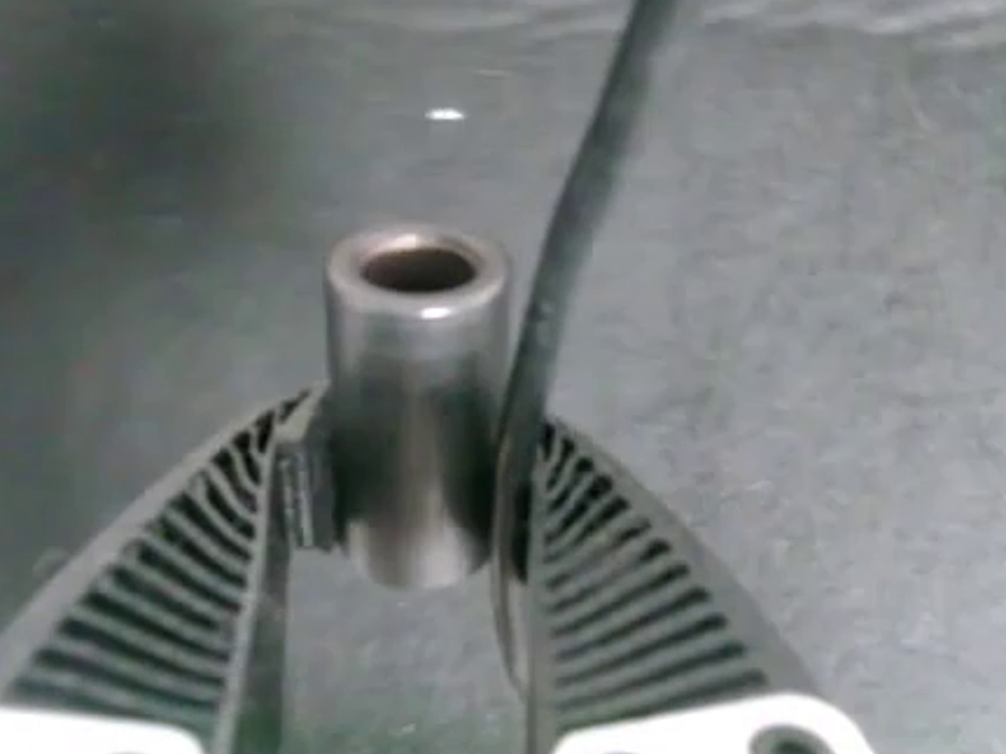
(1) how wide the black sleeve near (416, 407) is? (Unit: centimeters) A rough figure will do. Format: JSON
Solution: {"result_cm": 2}
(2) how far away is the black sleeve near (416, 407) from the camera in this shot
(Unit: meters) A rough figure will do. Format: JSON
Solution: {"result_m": 0.11}
